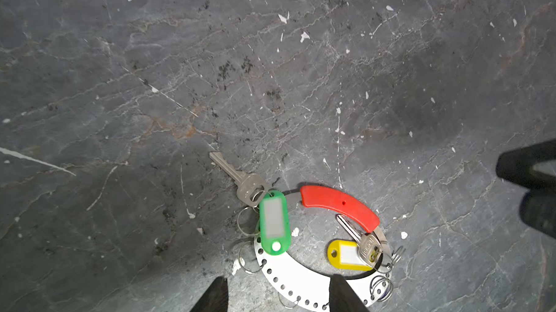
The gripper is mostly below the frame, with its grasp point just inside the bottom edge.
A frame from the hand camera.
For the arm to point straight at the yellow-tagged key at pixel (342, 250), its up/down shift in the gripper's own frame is 5.1 centimeters down.
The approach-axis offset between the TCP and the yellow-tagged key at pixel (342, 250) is 7.2 centimeters.
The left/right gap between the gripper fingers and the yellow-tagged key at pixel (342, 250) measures 5.7 centimeters to the right.
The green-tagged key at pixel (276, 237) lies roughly 5.6 centimeters from the fingertips.
